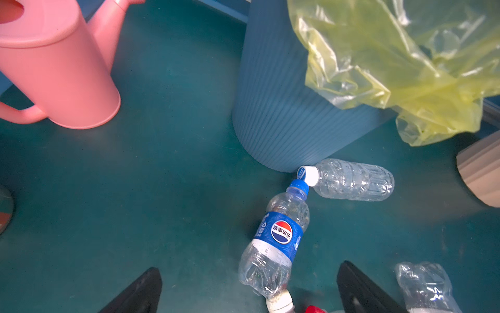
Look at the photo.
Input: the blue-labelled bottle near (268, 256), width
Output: 5.4 cm
